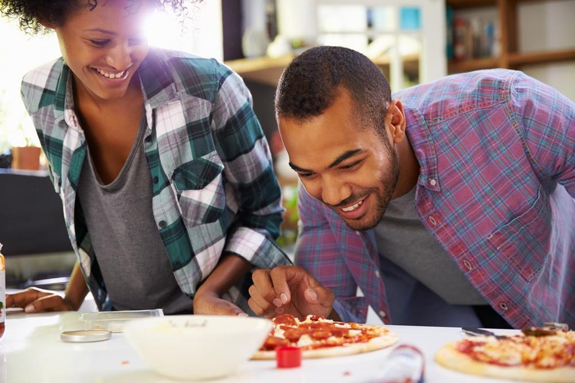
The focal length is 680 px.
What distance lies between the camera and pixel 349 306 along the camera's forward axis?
1.66 m

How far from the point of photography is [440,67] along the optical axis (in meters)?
3.61

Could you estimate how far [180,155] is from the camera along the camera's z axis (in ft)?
4.83

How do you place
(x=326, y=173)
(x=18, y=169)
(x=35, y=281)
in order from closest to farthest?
(x=326, y=173)
(x=35, y=281)
(x=18, y=169)

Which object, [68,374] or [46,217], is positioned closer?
[68,374]

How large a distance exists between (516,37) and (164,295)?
10.8ft

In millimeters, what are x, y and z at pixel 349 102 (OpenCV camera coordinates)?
(120, -172, 1315)

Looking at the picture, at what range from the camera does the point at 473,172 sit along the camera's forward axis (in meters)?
1.49

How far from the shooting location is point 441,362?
0.81 metres

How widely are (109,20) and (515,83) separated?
2.83ft

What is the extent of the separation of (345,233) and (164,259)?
0.44 meters

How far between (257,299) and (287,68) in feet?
1.56

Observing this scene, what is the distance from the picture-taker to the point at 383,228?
1618 millimetres

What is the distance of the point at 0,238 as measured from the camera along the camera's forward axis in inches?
93.4

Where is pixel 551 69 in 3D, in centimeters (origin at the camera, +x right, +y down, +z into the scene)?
(157, -73, 402)

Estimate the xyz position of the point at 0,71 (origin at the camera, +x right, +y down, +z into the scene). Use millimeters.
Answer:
(-1275, -534, 3006)

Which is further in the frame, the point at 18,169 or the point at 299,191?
the point at 18,169

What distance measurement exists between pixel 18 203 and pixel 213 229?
1.24 meters

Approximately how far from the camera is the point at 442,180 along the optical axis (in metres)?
1.50

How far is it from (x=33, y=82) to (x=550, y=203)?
1.21 m

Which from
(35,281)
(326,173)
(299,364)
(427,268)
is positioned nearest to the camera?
(299,364)

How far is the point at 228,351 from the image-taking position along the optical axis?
2.44 ft

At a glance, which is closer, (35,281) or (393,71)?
(35,281)
